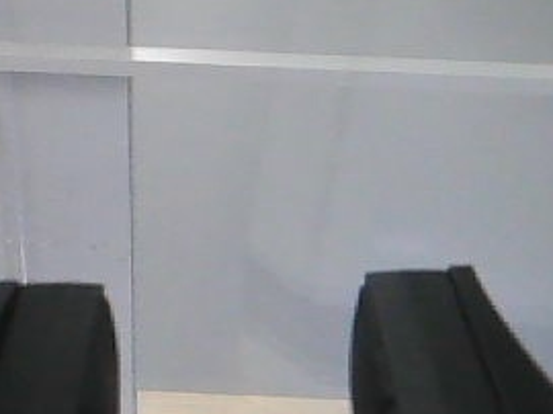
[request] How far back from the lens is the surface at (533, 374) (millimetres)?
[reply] 99
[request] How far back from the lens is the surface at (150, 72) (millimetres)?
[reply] 458
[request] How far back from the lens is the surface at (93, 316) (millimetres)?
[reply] 105
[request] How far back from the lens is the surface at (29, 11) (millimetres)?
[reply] 489
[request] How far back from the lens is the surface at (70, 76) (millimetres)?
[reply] 492
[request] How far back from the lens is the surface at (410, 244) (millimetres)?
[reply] 524
